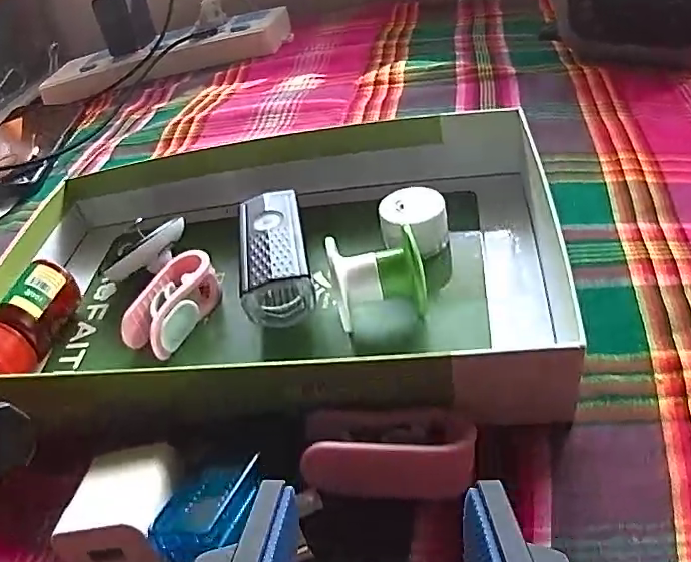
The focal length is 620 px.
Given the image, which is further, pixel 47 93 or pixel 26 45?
pixel 26 45

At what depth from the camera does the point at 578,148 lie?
29.8 centimetres

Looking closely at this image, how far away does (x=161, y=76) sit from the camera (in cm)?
52.6

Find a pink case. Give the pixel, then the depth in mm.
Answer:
(389, 463), 158 mm

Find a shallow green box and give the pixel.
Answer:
(563, 315)

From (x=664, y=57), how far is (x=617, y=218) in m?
0.20

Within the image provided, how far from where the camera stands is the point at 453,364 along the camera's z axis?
163mm

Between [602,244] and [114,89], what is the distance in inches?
18.40

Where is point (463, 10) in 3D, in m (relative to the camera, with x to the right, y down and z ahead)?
(0.104, -0.249, 0.519)

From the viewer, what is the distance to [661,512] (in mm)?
147

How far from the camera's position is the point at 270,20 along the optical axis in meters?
0.51

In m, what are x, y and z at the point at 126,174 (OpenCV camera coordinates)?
(-0.113, -0.057, 0.304)

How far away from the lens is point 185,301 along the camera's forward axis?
233mm

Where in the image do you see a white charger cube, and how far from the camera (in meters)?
[113,511], 0.150 meters

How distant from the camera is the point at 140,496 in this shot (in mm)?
157

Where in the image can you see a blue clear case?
(209, 511)

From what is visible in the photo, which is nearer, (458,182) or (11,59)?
(458,182)

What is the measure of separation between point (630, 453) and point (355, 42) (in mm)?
416

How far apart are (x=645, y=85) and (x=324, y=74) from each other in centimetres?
22.5

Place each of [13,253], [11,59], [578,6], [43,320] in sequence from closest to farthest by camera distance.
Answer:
[43,320] → [13,253] → [578,6] → [11,59]

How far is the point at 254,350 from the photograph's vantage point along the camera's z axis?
8.94 inches
